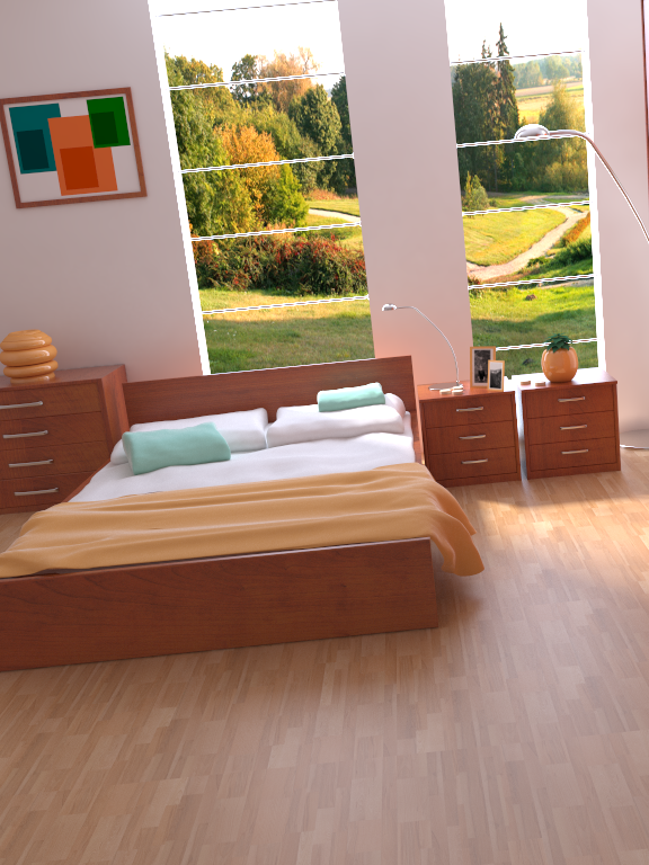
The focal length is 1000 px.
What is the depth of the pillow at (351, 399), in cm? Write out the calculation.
Edge pixels: (317, 402), (383, 392)
Actual span: about 31.9 cm
Span in pixels = sqrt((383 - 317)^2 + (402 - 392)^2) = 67 px
Distance from the camera = focal length * actual span / span in pixels = 1000 * 31.9 / 67 = 476.1 cm
